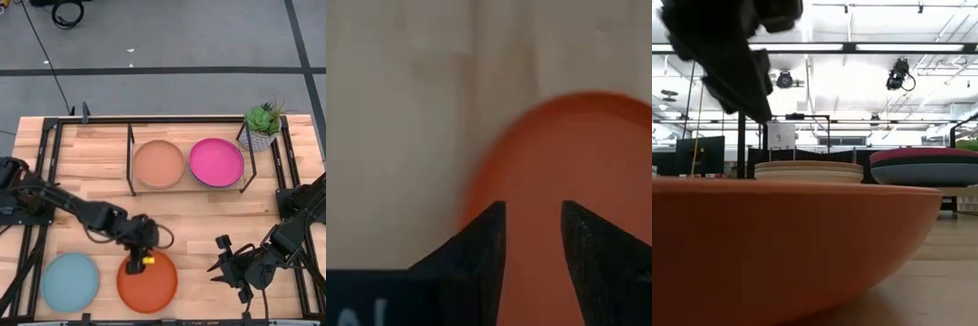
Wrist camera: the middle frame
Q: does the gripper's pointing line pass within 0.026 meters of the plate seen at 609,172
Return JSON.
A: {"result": false}
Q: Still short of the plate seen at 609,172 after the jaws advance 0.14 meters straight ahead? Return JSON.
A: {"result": false}
